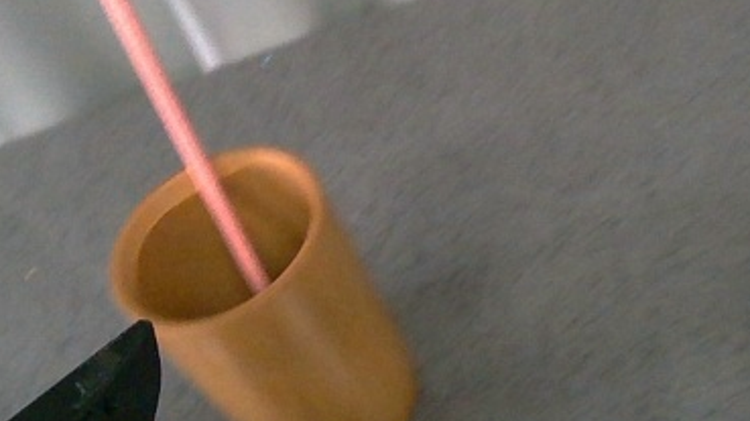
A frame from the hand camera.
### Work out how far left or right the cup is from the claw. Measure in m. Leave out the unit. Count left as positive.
+0.045

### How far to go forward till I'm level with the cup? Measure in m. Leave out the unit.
0.142

